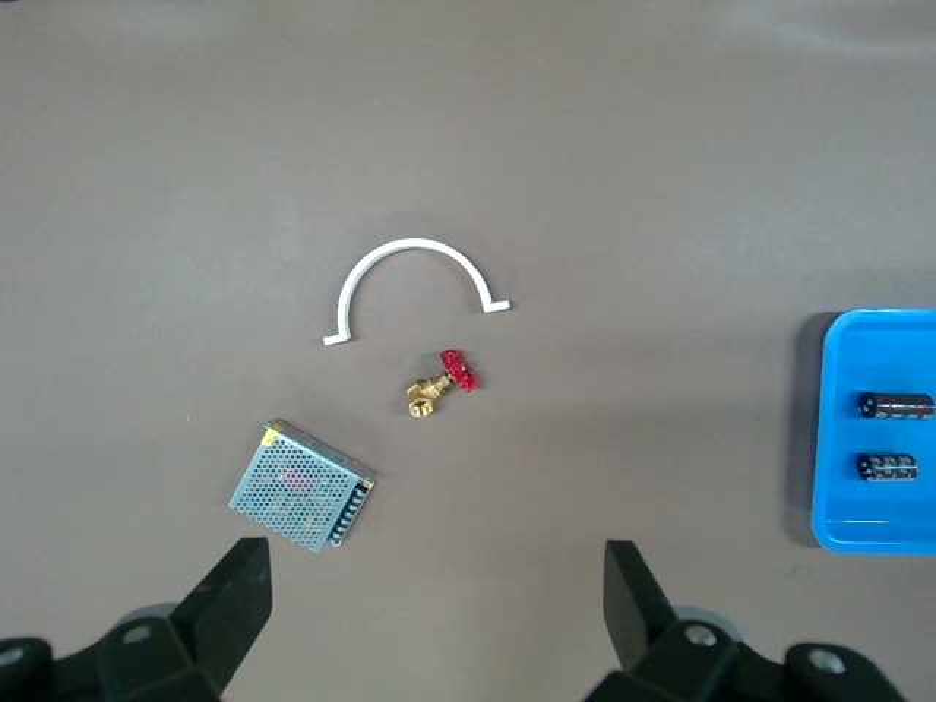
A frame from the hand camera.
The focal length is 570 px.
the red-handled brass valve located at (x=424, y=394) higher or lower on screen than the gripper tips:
higher
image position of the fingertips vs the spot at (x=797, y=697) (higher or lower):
higher
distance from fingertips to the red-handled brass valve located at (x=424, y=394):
17.1 inches
